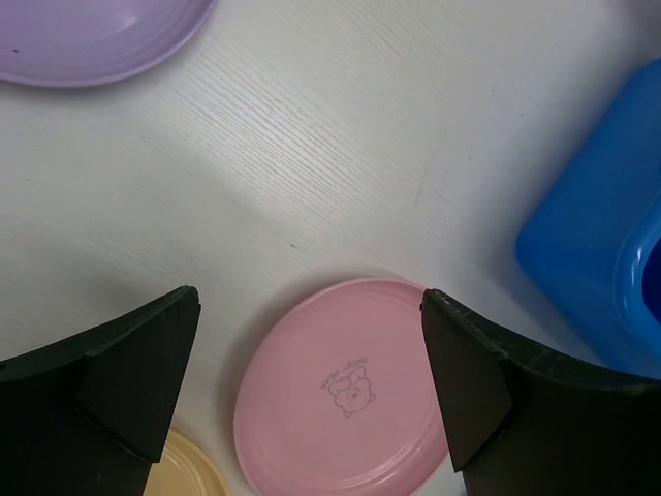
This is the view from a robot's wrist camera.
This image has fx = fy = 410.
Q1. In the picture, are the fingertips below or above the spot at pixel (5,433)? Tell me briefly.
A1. In the picture, the fingertips are above the spot at pixel (5,433).

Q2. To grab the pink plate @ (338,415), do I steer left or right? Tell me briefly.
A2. Should be right.

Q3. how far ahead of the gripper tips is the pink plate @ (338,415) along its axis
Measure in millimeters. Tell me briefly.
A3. Close to 22 mm.

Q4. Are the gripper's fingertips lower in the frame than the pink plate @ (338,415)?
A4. No.

